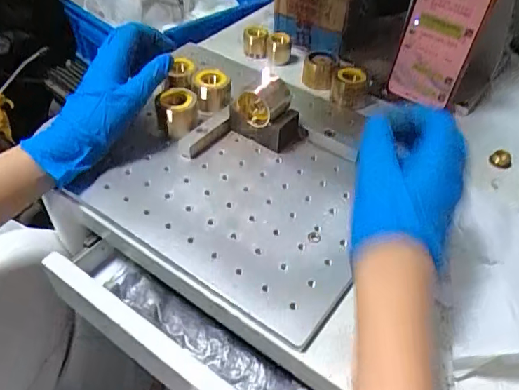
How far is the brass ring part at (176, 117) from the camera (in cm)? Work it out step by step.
Edge pixels: (177, 87), (177, 139)
True size ≈ 5.1 cm
Size in the image = 139 - 87 = 52 px
Focal length ≈ 480 px
Distance = focal length · true size / size in the image = 480 · 5.1 / 52 = 47.1 cm
